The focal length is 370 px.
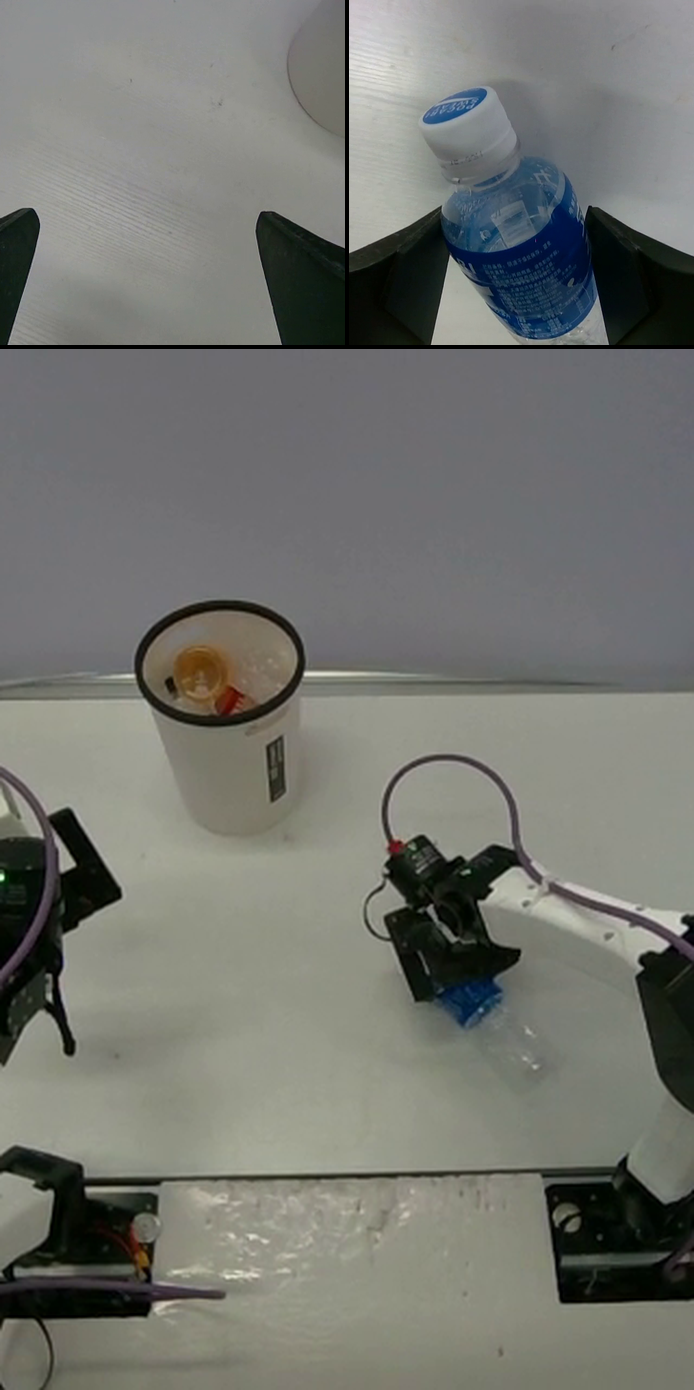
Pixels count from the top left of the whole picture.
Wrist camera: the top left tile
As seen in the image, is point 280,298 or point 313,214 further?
point 313,214

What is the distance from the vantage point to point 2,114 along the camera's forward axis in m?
0.34

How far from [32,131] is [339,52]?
0.28m

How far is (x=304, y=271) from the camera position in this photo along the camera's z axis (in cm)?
10.2

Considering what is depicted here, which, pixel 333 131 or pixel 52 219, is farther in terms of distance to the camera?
pixel 333 131

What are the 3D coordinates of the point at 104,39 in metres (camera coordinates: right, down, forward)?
(-0.069, -0.135, 0.377)

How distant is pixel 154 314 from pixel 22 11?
0.32 m

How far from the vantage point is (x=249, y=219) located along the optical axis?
0.36 m

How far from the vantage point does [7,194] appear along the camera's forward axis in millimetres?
326

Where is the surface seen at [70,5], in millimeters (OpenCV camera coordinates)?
(-105, -172, 379)

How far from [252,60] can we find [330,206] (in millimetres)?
174

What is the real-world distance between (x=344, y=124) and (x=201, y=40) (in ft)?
0.56

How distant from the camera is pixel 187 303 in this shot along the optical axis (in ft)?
1.10

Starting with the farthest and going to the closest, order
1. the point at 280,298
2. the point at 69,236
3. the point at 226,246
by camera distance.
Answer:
1. the point at 226,246
2. the point at 69,236
3. the point at 280,298

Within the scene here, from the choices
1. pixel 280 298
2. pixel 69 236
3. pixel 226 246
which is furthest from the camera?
pixel 226 246

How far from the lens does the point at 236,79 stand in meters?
0.40

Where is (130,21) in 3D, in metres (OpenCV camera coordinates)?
(-0.044, -0.157, 0.387)

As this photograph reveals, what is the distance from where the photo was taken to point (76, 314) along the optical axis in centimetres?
31.6

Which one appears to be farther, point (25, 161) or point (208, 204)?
point (208, 204)

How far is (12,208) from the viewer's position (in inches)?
12.80

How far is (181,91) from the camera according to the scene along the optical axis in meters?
0.38

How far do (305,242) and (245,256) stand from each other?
0.848 ft

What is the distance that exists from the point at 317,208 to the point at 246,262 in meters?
0.10
